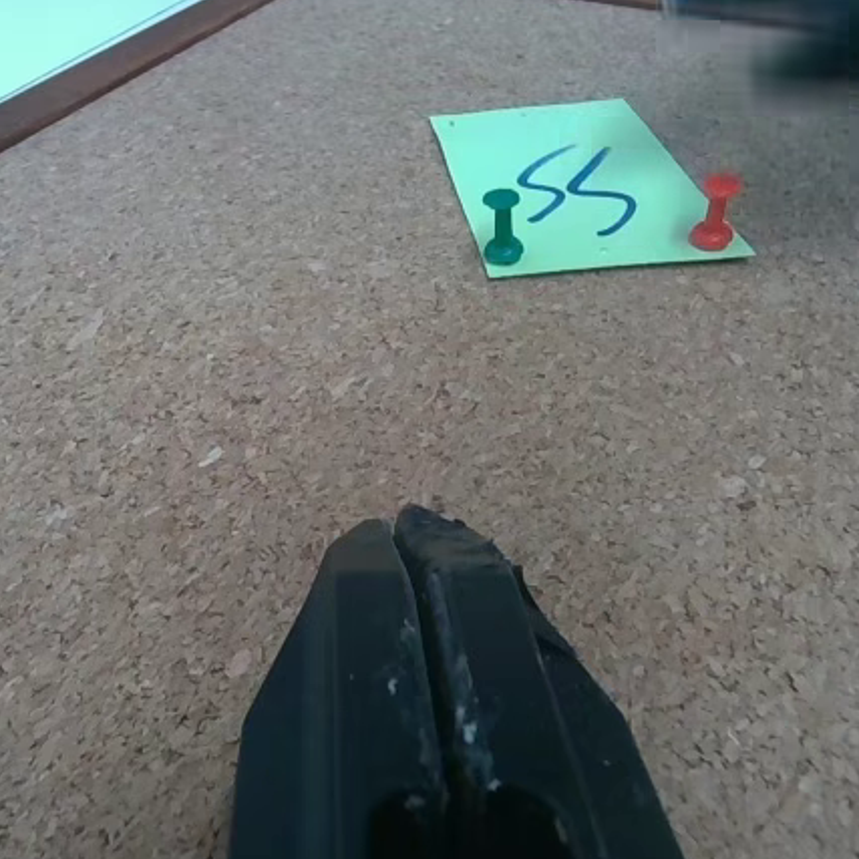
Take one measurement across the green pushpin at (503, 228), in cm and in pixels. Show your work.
Actual size ≈ 1.5 cm
Edges: (503, 190), (503, 264)
Apparent size = 264 - 190 = 74 px
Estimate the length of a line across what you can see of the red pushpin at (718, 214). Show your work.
Actual size ≈ 1.4 cm
Edges: (708, 249), (730, 174)
Apparent size = √((730 - 708)² + (249 - 174)²) = 78 px
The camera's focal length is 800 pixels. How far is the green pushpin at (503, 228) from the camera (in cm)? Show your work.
Depth = focal length × actual size / apparent size = 800 × 1.5 / 74 = 16.2 cm
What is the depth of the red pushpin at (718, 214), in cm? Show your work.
Depth = focal length × actual size / apparent size = 800 × 1.4 / 78 = 14.4 cm
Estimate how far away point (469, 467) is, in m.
0.120
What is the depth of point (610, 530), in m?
0.111
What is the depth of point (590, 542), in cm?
11.0
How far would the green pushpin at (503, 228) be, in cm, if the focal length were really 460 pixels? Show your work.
Depth = focal length × actual size / apparent size = 460 × 1.5 / 74 = 9.3 cm
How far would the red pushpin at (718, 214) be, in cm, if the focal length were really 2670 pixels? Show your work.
Depth = focal length × actual size / apparent size = 2670 × 1.4 / 78 = 47.9 cm
